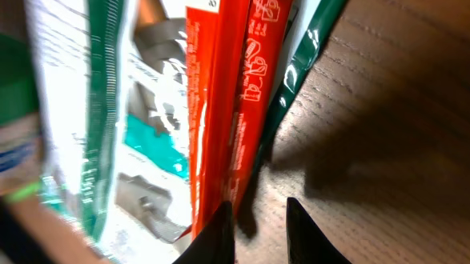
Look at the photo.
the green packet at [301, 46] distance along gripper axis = 0.6 centimeters
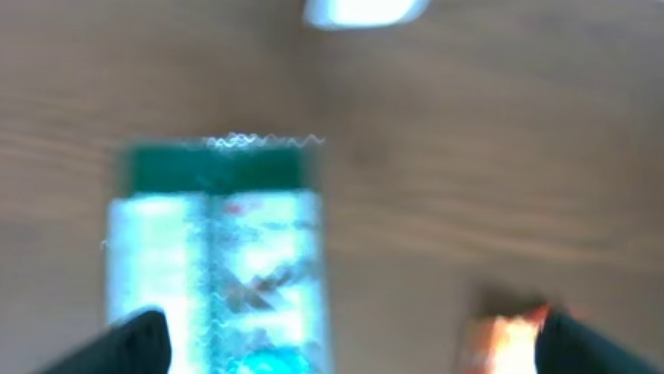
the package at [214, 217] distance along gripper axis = 22.8 centimeters
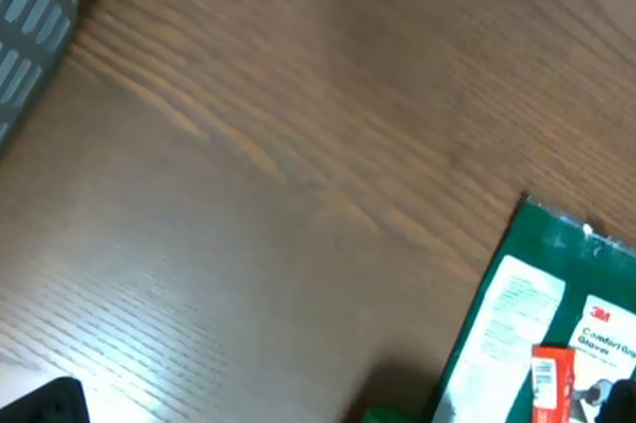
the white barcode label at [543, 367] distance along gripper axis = 24.2 centimeters
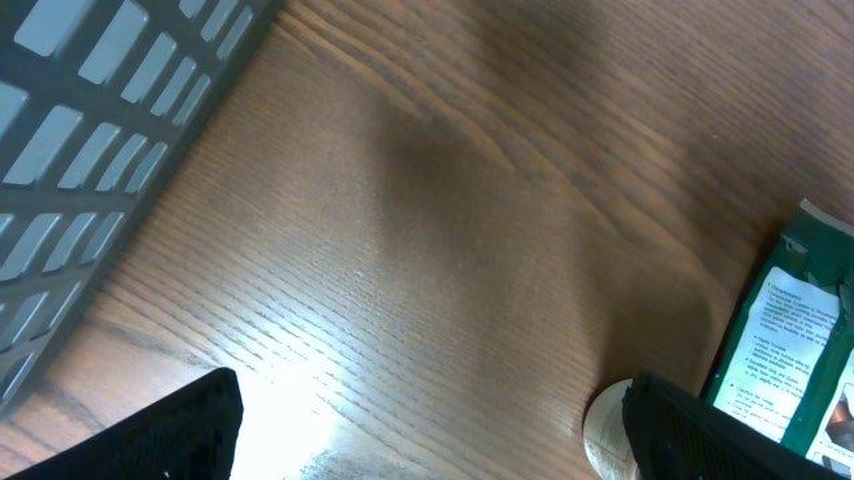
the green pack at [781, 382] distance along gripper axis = 12.9 centimeters
